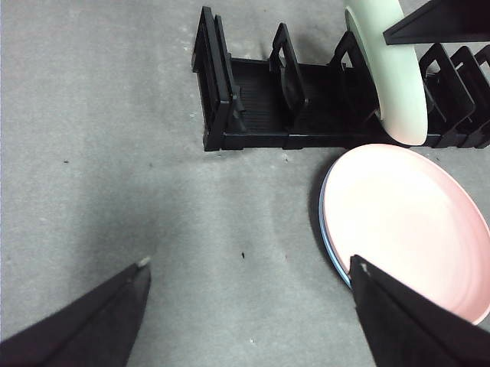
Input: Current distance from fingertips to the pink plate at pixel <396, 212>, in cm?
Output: About 31.7 centimetres straight-line.
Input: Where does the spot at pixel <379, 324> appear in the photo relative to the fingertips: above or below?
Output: In the photo, the spot at pixel <379, 324> is below the fingertips.
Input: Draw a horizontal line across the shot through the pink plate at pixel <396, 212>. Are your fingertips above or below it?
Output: In the shot, the fingertips are below the pink plate at pixel <396, 212>.
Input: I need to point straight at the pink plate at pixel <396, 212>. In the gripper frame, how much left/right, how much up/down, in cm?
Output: It's 16.4 centimetres to the right and 9.7 centimetres down.
